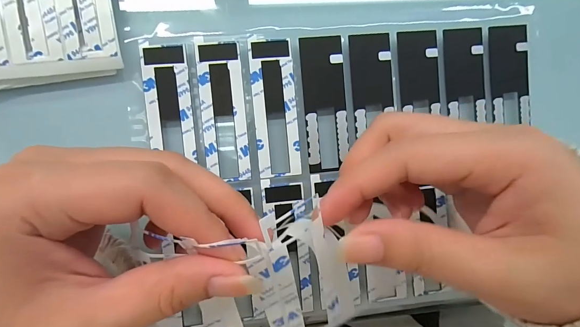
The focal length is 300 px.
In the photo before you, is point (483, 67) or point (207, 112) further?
point (483, 67)

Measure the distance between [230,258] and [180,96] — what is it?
0.115 m

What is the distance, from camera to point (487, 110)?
0.684ft

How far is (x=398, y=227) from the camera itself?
114mm

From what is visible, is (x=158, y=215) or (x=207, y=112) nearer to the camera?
(x=158, y=215)

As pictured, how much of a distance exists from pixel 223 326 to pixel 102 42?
6.67 inches

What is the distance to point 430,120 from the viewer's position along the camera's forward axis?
0.436 feet

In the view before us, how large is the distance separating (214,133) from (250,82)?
0.039 meters

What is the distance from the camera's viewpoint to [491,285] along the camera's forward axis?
103 mm

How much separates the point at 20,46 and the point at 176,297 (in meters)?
0.171

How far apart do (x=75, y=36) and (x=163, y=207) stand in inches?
5.45

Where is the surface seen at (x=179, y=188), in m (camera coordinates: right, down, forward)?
(-0.039, 0.009, 0.104)

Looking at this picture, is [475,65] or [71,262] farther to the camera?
[475,65]

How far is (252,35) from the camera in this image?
0.187m

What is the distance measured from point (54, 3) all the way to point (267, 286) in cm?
19.2

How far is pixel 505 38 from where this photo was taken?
20.8 centimetres

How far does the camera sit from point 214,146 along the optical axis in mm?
188

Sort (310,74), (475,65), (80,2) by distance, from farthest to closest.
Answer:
1. (310,74)
2. (475,65)
3. (80,2)

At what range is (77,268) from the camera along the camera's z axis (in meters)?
0.101

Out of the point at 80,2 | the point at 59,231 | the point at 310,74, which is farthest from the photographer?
the point at 310,74

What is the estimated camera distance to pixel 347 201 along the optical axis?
0.124 m

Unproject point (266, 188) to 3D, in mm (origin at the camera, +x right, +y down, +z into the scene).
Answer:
(-16, 16, 195)

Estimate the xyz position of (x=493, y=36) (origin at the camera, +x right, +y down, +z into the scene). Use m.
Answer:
(0.138, -0.087, 0.207)
